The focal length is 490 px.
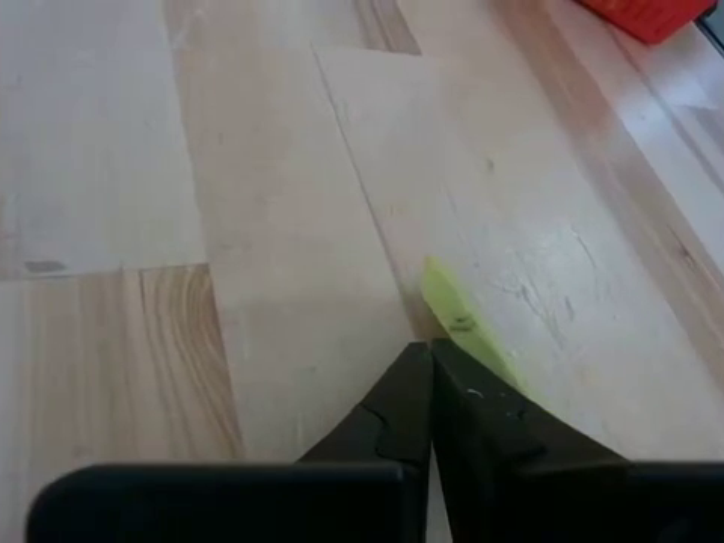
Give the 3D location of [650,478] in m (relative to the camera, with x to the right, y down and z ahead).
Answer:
(0.021, 0.015, 0.033)

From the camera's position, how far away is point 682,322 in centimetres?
14.9

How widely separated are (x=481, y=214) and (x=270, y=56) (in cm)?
7.7

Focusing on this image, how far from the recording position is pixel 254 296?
109 millimetres

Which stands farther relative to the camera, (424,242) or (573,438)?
(424,242)

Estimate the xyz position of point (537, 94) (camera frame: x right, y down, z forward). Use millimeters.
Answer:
(68, -68, 184)

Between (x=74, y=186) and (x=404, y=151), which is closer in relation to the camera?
(x=74, y=186)

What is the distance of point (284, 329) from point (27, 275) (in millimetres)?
50

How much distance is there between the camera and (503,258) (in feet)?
0.447

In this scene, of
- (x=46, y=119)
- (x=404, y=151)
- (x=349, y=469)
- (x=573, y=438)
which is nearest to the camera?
(x=349, y=469)

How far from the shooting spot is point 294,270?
11.5 centimetres

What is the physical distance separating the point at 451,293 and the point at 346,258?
0.028m

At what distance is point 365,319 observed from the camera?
11.5cm

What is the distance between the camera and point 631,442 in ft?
0.394

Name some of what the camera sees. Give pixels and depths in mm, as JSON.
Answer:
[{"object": "yellow block", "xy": [448, 303], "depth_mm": 120}]

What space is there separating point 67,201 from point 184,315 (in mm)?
35

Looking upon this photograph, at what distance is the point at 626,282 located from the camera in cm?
14.9

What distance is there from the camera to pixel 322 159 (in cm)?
13.3
